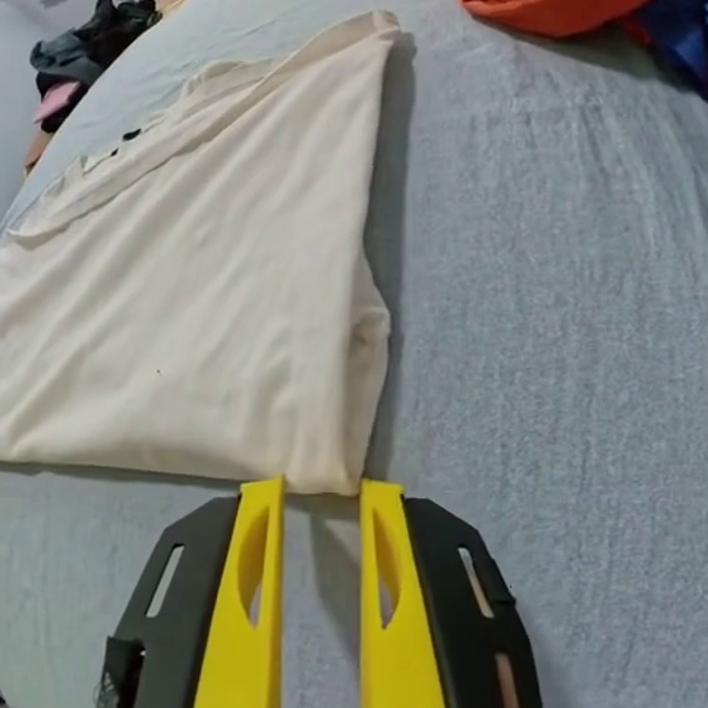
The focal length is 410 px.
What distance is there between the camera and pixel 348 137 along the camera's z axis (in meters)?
0.284

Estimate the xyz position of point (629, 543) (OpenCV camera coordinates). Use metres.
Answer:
(0.128, 0.073, 0.148)

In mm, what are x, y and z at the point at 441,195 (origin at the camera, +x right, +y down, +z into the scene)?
(54, -101, 256)

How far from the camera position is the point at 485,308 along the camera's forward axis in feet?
0.714

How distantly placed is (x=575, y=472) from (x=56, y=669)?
19.06 inches

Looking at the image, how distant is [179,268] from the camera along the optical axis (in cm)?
32.5

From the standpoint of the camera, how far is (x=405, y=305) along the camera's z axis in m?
0.237

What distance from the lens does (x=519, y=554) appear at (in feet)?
0.541

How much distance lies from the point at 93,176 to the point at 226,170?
322 mm

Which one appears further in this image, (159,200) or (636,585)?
(159,200)

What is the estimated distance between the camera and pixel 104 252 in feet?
1.316

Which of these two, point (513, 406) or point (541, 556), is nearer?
point (541, 556)

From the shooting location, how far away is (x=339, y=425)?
21.5cm

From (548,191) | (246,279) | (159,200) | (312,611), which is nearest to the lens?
(312,611)

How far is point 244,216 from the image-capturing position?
0.304 metres

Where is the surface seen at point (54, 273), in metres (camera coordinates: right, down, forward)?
(-0.372, -0.134, 0.456)

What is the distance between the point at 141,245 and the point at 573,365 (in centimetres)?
36.8

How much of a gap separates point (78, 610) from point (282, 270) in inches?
13.18

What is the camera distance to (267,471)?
0.730 ft

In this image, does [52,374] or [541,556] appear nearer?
[541,556]

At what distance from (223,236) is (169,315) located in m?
0.074

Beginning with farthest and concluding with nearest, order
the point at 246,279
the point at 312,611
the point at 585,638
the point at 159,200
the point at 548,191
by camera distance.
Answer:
the point at 159,200 > the point at 246,279 > the point at 548,191 > the point at 312,611 > the point at 585,638

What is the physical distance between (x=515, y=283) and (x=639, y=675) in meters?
0.203
